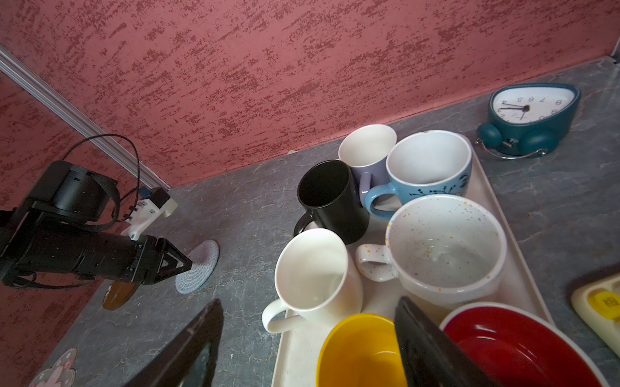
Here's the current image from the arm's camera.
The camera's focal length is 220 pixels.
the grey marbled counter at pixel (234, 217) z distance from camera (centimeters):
51.3
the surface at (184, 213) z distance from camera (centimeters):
64.4
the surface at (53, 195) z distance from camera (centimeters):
25.1
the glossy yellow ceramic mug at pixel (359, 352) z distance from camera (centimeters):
20.9
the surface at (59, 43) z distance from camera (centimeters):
50.3
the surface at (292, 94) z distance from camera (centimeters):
49.6
